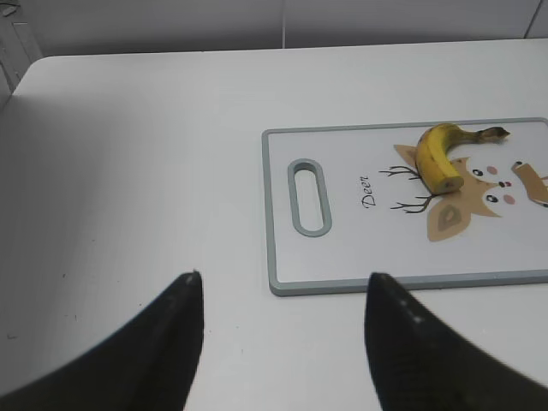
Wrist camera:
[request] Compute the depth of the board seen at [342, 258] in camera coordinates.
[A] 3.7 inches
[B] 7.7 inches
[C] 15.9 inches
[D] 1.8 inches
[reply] C
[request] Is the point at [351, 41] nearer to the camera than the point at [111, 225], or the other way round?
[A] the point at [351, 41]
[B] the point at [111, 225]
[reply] B
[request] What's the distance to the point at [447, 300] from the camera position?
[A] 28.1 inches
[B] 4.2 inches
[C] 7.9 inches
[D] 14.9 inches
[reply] D
